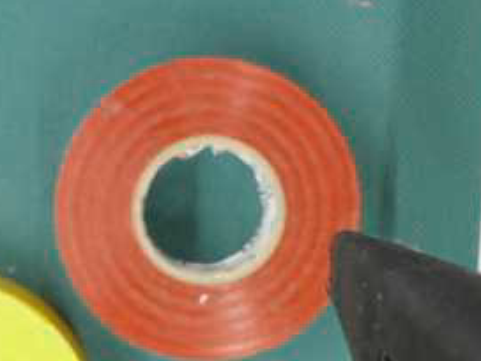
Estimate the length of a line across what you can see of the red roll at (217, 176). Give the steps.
Real size ≈ 7.1 cm
Edge pixels: (146, 347), (262, 68)
Apparent size = √((262 − 146)² + (347 − 68)²) = 302 px
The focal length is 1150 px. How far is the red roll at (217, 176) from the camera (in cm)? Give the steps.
Distance from the camera = focal length × real size ÷ apparent size = 1150 × 7.1 ÷ 302 = 27.0 cm
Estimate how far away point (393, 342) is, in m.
0.125
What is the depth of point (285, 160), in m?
0.269
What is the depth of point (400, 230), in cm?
28.8
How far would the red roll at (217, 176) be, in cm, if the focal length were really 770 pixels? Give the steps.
Distance from the camera = focal length × real size ÷ apparent size = 770 × 7.1 ÷ 302 = 18.1 cm
